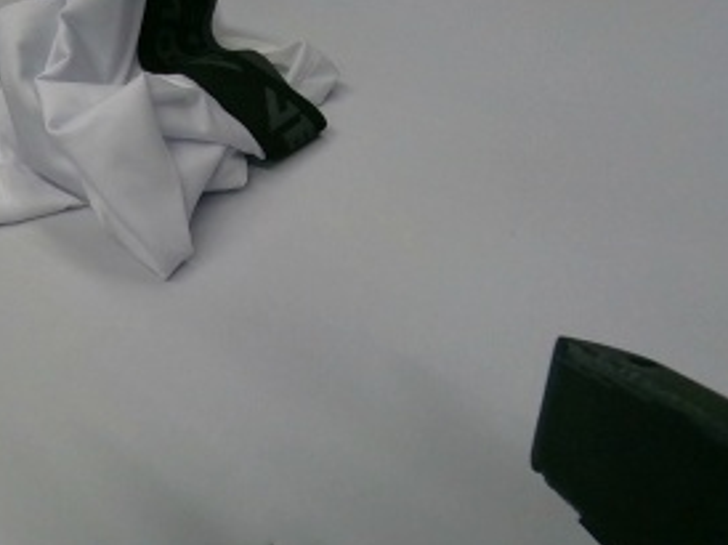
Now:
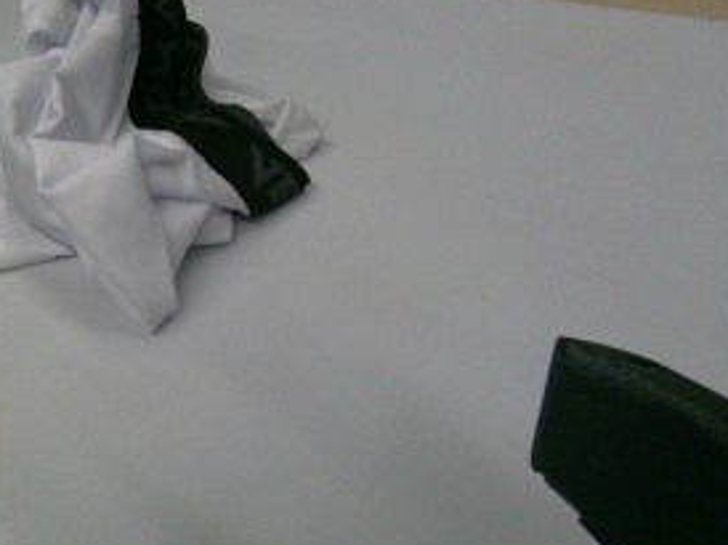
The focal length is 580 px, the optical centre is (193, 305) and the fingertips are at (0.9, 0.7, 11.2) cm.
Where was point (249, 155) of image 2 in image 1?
[264, 98]
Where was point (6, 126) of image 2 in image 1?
[12, 69]
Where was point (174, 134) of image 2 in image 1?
[184, 77]
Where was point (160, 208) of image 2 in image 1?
[173, 149]
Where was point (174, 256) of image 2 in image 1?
[187, 199]
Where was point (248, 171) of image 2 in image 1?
[263, 114]
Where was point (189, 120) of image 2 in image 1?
[201, 64]
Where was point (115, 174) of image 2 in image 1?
[126, 113]
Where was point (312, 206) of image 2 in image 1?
[328, 150]
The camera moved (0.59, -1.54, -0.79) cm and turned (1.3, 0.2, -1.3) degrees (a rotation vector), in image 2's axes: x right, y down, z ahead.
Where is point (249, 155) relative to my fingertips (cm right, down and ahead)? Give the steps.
In image 1: (264, 98)
Lens distortion: small
Corrected for the turn = (264, 98) rotated by (-1.3, -0.2, 1.3) degrees = (266, 114)
Shift in y = 114 − 155 = -41 px
Pixels from centre = 114 − 305 = -191 px
Depth = (focal length × move down − pixels from centre × move ahead) ÷ shift = (580 × (-1.54) − (-191) × (-0.79)) ÷ (-41) = (-893.2 − 150.89) ÷ (-41) = -1044.09 ÷ (-41) = 25.5 cm
Right of the camera = (x − centre x) × depth ÷ focal length = (249 − 193) × 25.5 ÷ 580 = 2.5 cm
Down from the camera = (y − centre y) × depth ÷ focal length = (155 − 305) × 25.5 ÷ 580 = -6.6 cm
From the fingertips = (right, down, depth) − fingertips = (2.5, -6.6, 25.5) − (0.9, 0.7, 11.2) = (1.6, -7.3, 14.3) cm
Between the fingers? no
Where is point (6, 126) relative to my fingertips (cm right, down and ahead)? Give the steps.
In image 1: (12, 69)
Lens distortion: small
Corrected for the turn = (12, 69) rotated by (-1.3, -0.2, 1.3) degrees = (17, 80)
Shift in y = 80 − 126 = -46 px
Pixels from centre = 80 − 305 = -225 px
Depth = (focal length × move down − pixels from centre × move ahead) ÷ shift = (580 × (-1.54) − (-225) × (-0.79)) ÷ (-46) = (-893.2 − 177.75) ÷ (-46) = -1070.95 ÷ (-46) = 23.3 cm
Right of the camera = (x − centre x) × depth ÷ focal length = (6 − 193) × 23.3 ÷ 580 = -7.5 cm
Down from the camera = (y − centre y) × depth ÷ focal length = (126 − 305) × 23.3 ÷ 580 = -7.2 cm
From the fingertips = (right, down, depth) − fingertips = (-7.5, -7.2, 23.3) − (0.9, 0.7, 11.2) = (-8.4, -7.9, 12.1) cm
Between the fingers? no
